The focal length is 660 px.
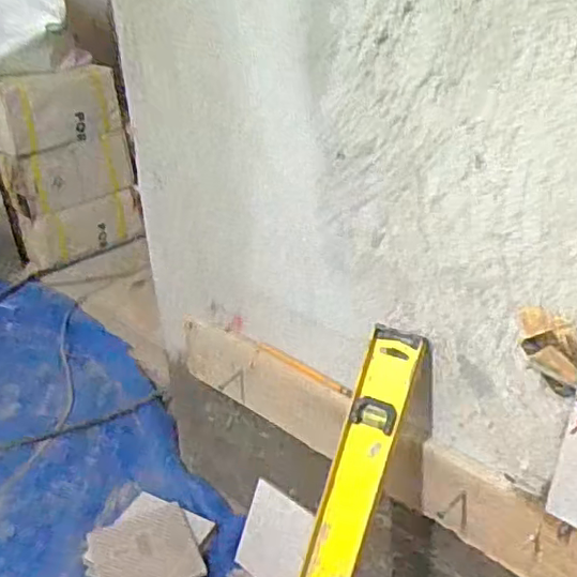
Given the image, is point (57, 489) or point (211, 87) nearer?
point (211, 87)

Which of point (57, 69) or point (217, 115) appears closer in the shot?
point (217, 115)

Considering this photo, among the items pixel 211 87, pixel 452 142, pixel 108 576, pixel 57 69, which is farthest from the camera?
pixel 57 69

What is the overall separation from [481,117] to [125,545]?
0.85 metres

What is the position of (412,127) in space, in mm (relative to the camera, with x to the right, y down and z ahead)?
(105, -135, 569)

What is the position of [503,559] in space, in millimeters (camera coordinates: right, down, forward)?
(219, 276, 654)

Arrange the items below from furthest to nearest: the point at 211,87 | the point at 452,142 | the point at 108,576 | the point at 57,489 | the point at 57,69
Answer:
1. the point at 57,69
2. the point at 57,489
3. the point at 108,576
4. the point at 211,87
5. the point at 452,142

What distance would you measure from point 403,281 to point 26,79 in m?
1.32

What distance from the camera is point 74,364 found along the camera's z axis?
1452 mm

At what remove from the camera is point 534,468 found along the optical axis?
1.993ft

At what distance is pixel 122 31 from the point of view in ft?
2.65

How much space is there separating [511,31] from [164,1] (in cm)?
39.9

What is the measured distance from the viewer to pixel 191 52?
0.73 meters

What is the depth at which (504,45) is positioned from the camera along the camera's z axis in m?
0.49

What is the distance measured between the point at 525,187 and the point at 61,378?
1167mm

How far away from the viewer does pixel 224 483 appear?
3.485ft

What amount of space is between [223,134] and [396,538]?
0.53m

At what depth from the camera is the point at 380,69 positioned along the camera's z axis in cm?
57.4

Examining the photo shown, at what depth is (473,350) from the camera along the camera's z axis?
0.61 meters

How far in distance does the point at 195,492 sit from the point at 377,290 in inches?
23.84

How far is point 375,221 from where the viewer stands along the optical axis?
2.091 ft

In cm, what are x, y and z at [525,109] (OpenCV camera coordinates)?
(17.5, -13.2, 49.8)

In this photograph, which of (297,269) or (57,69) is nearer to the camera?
(297,269)
